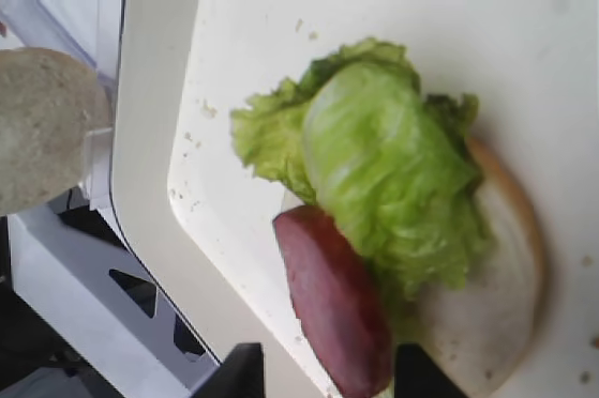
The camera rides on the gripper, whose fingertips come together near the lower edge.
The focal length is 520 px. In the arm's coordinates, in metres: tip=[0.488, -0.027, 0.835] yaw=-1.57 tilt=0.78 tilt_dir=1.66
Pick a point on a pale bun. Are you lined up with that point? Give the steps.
Pale bun: pixel (45, 98)
Where the gripper would land, going straight down: (353, 368)
Error right in the picture ≈ -0.189 m
Error up in the picture ≈ 0.037 m
Picture right, in the arm's axes = (cos(yaw), sin(yaw)) = (cos(-1.57), sin(-1.57)) = (0.001, -1.000)
Picture up, in the arm's axes = (-sin(yaw), cos(yaw)) = (1.000, 0.001)
Move = error right × picture right + error up × picture up = -0.189 × (0.001, -1.000) + 0.037 × (1.000, 0.001) = (0.037, 0.189) m
Target = tip + move = (0.488, -0.027) + (0.037, 0.189) = (0.525, 0.162) m
Length of the move = √(0.037² + 0.189²) = 0.193 m
Lined up (within 0.02 m)? 0.193 ≥ 0.02, so no
